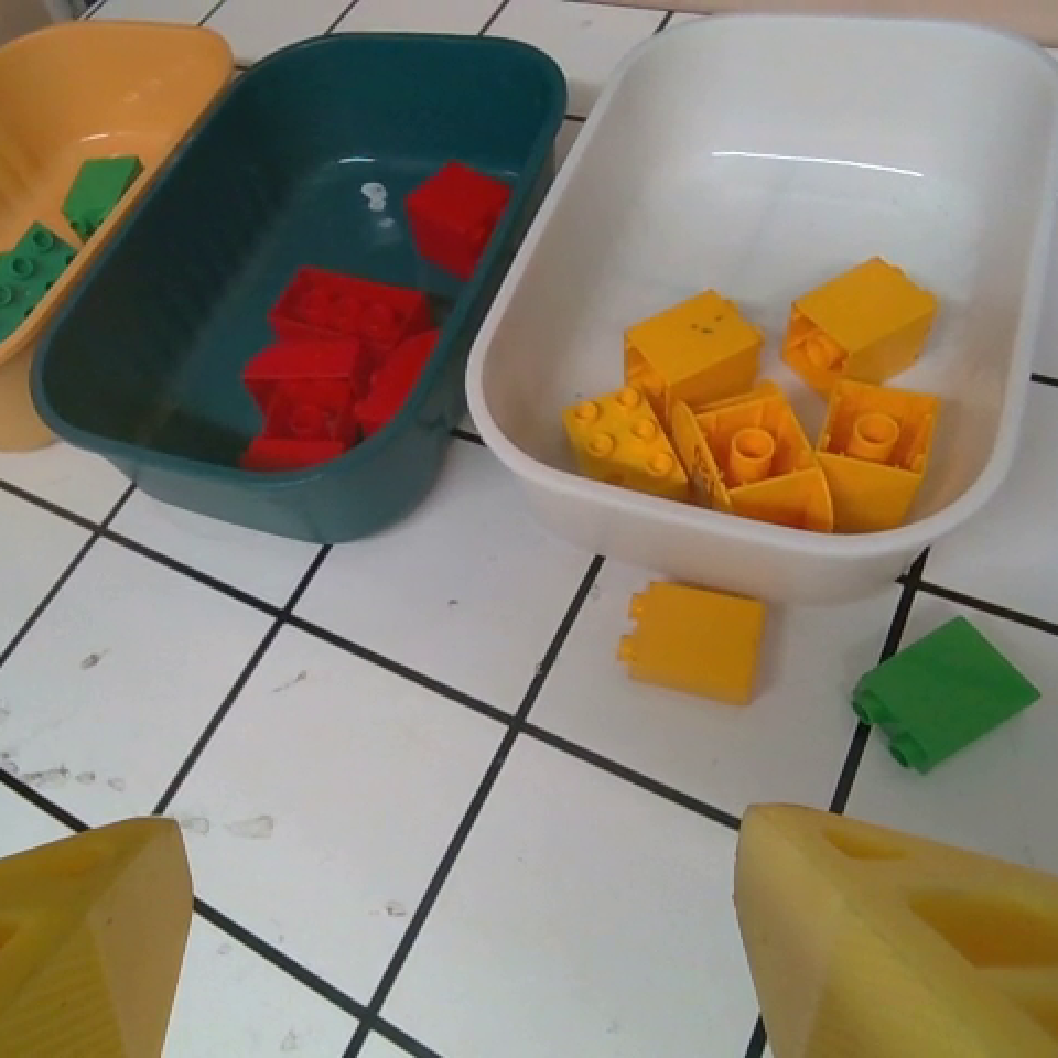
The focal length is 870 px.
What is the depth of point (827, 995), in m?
0.073
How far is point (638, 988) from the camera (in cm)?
24.8
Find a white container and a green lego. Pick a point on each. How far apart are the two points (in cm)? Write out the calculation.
White container: pixel (759, 153), depth ≈ 38.3 cm
Green lego: pixel (946, 688), depth ≈ 25.8 cm
Offset in the image plane ≈ 21.6 cm
Depth offset = 38.3 - 25.8 = 12.5 cm
Straight-line distance = √(offset in the image plane² + depth offset²) = √(21.6² + 12.5²) = 25.0 cm
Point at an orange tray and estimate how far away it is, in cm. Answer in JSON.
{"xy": [73, 93], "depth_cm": 48.6}
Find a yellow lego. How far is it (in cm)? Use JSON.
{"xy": [862, 325], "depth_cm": 30.6}
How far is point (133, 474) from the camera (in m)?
0.331
